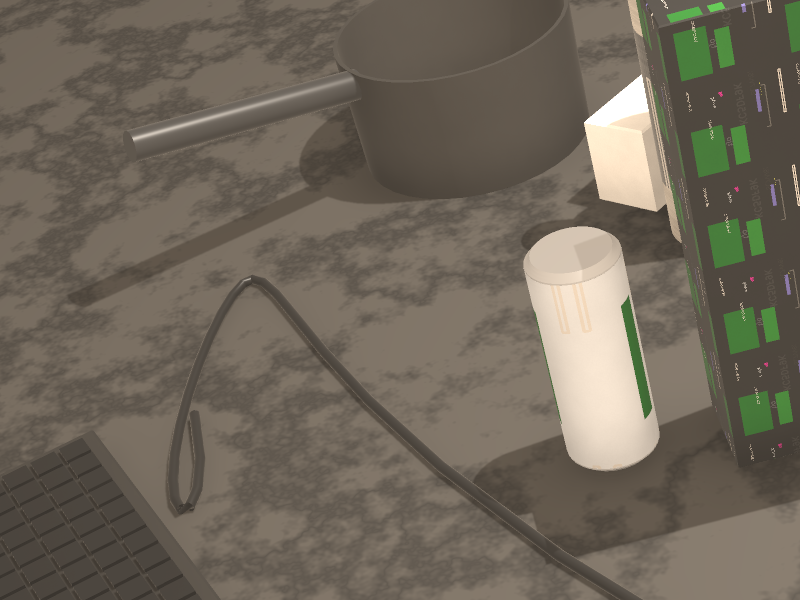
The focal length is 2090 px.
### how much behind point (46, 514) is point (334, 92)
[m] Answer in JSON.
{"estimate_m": 0.21}

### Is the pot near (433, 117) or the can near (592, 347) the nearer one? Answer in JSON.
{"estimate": "can"}

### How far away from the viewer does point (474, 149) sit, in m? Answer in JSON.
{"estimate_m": 1.43}

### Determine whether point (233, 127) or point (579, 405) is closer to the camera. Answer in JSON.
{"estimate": "point (579, 405)"}

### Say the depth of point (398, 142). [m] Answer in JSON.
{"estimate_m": 1.45}

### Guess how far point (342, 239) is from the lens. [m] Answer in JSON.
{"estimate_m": 1.44}

